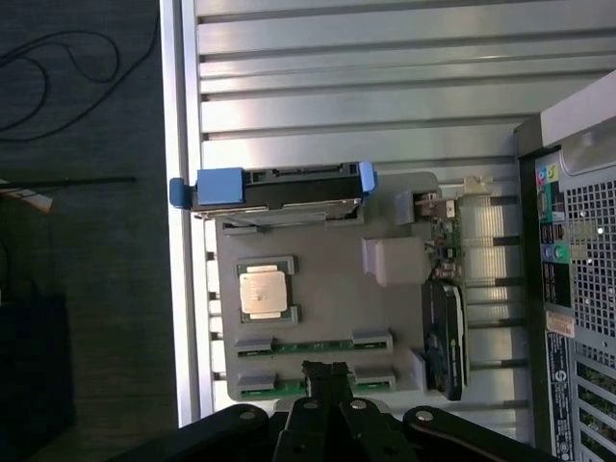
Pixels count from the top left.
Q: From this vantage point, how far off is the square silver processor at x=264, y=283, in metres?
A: ~0.354 m
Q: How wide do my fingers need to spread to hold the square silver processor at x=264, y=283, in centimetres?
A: ~4.3 cm
